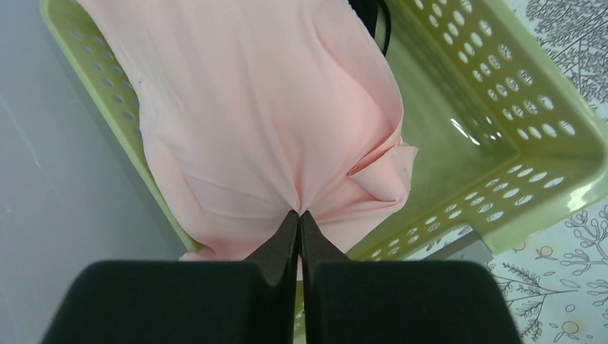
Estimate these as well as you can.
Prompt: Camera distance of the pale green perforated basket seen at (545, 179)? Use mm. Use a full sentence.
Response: Relative to the camera, the pale green perforated basket seen at (545, 179) sits at a depth of 149 mm.

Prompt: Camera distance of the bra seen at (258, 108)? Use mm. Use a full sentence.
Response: Relative to the camera, the bra seen at (258, 108) sits at a depth of 136 mm.

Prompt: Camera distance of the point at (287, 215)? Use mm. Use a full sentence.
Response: Relative to the camera, the point at (287, 215) sits at a depth of 137 mm.

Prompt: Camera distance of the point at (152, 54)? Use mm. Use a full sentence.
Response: Relative to the camera, the point at (152, 54) sits at a depth of 141 mm.

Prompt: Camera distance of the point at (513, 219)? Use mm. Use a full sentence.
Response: Relative to the camera, the point at (513, 219) sits at a depth of 138 mm.

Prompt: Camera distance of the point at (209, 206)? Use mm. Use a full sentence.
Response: Relative to the camera, the point at (209, 206) sits at a depth of 145 mm.

